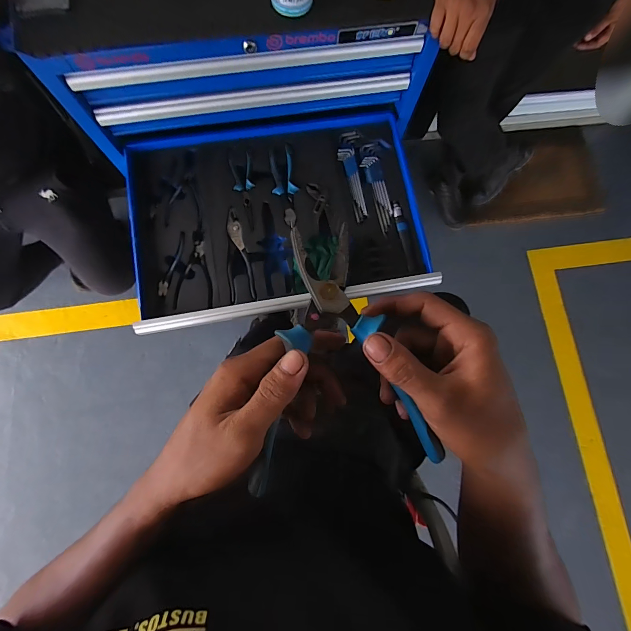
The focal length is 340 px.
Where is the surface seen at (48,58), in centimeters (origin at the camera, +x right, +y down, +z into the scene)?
(-40.8, -39.3, 51.2)

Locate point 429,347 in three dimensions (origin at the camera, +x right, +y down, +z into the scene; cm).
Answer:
(9.0, 2.5, 26.5)

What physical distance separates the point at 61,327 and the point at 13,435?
441 millimetres

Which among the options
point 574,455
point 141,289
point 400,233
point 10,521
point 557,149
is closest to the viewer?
point 141,289

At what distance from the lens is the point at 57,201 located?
0.90 meters

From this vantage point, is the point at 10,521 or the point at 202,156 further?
the point at 10,521

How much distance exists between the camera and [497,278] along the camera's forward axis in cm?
157.6

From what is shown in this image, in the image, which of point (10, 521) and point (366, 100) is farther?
point (10, 521)

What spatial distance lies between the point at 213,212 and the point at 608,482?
5.722 ft

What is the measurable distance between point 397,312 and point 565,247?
60.81 inches

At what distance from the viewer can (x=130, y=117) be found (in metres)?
0.66

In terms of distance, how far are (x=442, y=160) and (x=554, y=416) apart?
3.966 feet

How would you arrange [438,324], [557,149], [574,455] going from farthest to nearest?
1. [557,149]
2. [574,455]
3. [438,324]

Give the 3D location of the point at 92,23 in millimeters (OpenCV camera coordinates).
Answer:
(-354, -464, 533)

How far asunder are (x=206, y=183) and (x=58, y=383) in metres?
1.13

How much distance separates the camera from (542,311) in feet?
4.88

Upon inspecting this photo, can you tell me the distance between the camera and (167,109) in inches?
26.42

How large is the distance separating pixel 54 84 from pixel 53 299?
3.432 ft

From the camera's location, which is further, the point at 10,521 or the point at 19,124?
the point at 10,521

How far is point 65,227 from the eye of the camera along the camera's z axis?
3.103ft

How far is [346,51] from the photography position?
1.914ft

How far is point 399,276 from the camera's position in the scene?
702 mm

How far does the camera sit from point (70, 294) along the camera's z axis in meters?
1.34
